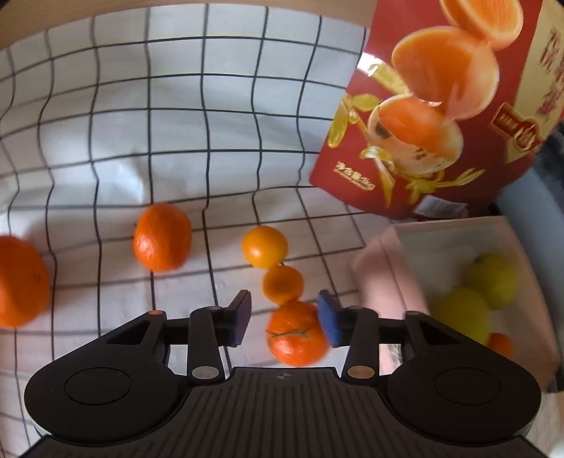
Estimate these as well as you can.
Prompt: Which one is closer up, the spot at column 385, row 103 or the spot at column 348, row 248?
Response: spot at column 385, row 103

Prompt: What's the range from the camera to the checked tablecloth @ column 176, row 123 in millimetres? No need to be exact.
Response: 182

